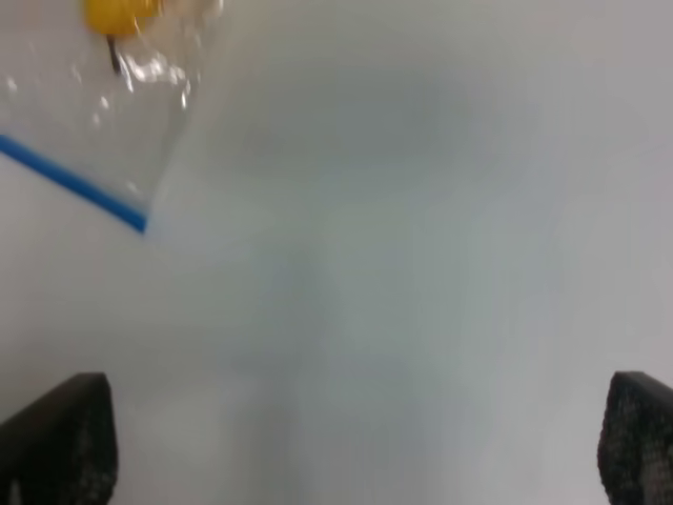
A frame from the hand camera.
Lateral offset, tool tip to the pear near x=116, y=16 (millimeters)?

left: 122 millimeters

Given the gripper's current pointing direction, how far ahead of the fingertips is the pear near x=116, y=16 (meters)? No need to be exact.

0.30 meters

